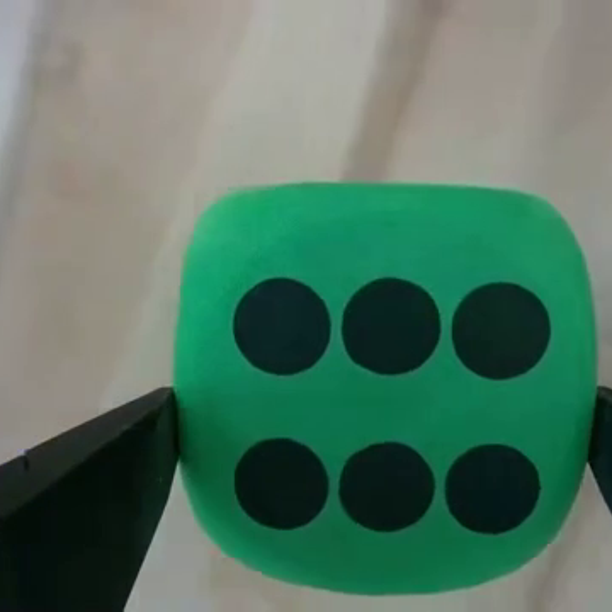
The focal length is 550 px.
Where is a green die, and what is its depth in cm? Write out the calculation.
Pixel: (385, 342)
Endpoints: (175, 388), (594, 388)
Size in pixels = 594 - 175 = 419 px
Actual size ≈ 7.5 cm
Depth = focal length × actual size / size in pixels = 550 × 7.5 / 419 = 9.8 cm
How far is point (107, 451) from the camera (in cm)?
7.7
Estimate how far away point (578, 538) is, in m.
0.187
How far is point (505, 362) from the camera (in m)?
0.095
